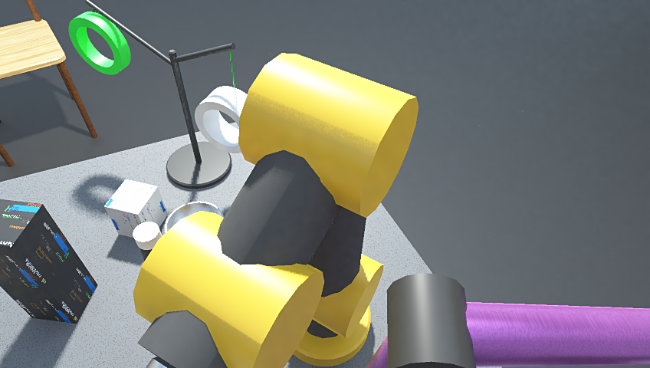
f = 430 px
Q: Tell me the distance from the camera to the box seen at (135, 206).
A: Around 0.74 meters.
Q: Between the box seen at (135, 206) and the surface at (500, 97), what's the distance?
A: Just about 2.36 meters.
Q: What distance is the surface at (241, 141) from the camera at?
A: The camera is 0.36 meters from the surface at (241, 141).
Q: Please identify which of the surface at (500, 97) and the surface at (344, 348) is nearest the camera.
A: Looks like the surface at (344, 348).
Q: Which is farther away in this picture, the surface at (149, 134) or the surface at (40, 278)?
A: The farther one is the surface at (149, 134).
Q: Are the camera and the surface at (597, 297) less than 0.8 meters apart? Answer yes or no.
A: No
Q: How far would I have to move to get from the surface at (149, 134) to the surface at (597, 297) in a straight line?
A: Just about 2.17 meters.
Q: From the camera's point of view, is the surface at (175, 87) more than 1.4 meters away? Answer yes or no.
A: Yes
